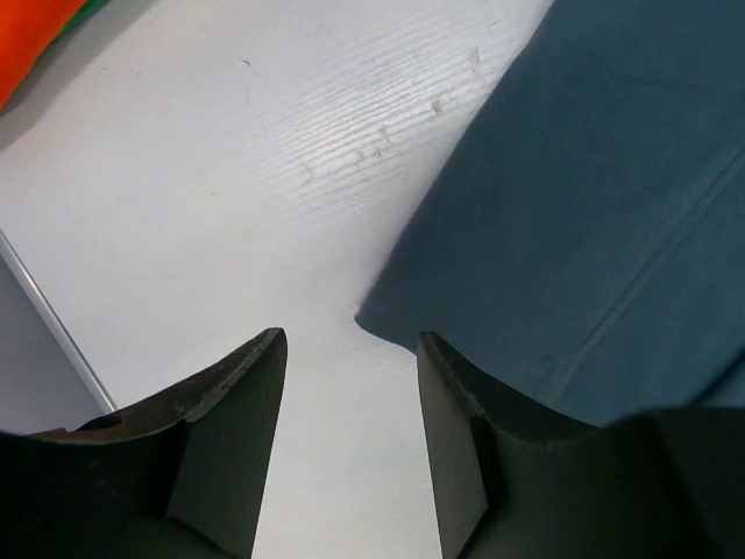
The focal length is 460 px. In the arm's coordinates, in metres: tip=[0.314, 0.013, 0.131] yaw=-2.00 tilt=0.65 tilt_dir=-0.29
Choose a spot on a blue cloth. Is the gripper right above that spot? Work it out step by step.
Blue cloth: pixel (570, 250)
Where the gripper would land: (380, 267)
Offset right in the image ≈ 0.102 m
Offset up in the image ≈ 0.013 m
Image right, in the arm's axes = (cos(yaw), sin(yaw)) = (cos(-2.00), sin(-2.00)) = (-0.416, -0.909)
Image up, in the arm's axes = (-sin(yaw), cos(yaw)) = (0.909, -0.416)
Move = offset right * image right + offset up * image up = 0.102 * (-0.416, -0.909) + 0.013 * (0.909, -0.416) = (-0.031, -0.098) m
New position = tip + move = (0.314, 0.013) + (-0.031, -0.098) = (0.283, -0.085) m
Distance to move = sqrt((-0.031)^2 + (-0.098)^2) = 0.103 m
Lined up (within 0.02 m)? 0.103 >= 0.02, so no
